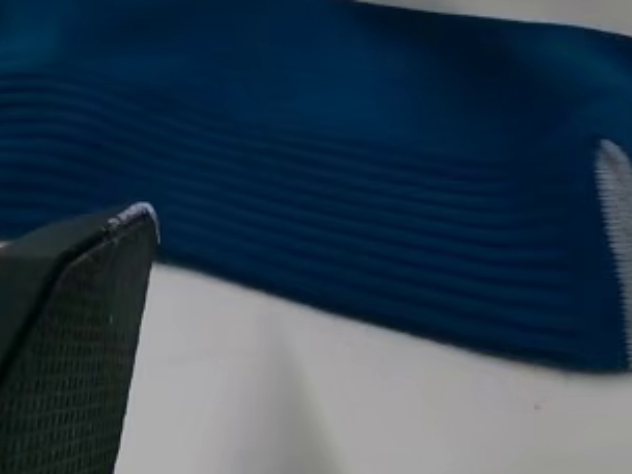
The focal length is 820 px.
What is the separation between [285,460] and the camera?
14.0cm

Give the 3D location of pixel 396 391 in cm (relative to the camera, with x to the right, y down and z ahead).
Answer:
(1.4, 2.6, 14.4)

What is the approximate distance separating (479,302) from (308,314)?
31 millimetres

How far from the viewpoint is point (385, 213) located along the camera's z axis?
0.157 meters

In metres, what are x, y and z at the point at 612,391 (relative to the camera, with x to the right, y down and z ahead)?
(0.049, 0.026, 0.136)

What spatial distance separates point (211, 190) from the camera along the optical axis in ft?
0.544

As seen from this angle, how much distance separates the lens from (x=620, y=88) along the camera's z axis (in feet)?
0.536

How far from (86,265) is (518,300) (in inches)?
3.36

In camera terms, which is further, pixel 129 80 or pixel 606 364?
pixel 129 80

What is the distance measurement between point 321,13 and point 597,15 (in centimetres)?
6.4

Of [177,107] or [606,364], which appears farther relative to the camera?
[177,107]

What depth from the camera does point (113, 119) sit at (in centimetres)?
18.0

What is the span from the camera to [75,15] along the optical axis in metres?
0.198

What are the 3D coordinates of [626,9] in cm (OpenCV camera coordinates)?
(7.1, -5.2, 17.7)

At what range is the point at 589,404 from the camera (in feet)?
0.445

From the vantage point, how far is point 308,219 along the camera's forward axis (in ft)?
0.524

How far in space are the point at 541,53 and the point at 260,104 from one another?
62mm

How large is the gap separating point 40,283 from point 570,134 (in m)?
0.116

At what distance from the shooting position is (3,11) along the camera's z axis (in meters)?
0.205
